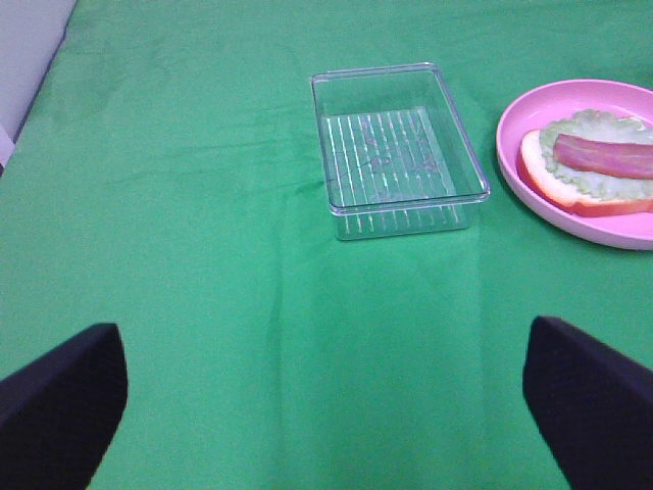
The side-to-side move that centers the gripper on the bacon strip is 28 cm to the right.
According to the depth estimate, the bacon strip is 45 cm from the camera.
